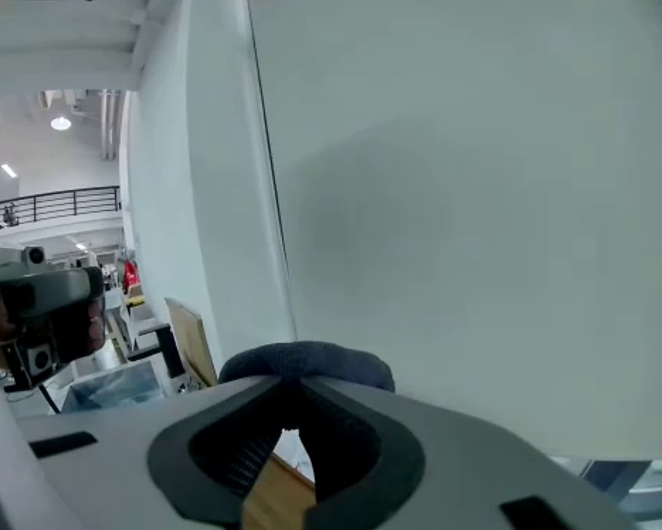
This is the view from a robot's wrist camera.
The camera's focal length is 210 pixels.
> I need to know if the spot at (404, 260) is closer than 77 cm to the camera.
Yes.
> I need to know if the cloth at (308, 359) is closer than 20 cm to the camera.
Yes.
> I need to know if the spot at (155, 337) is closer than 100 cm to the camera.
Yes.
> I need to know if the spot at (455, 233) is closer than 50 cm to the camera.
Yes.
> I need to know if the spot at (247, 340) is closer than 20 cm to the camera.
No.
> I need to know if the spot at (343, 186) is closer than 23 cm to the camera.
No.
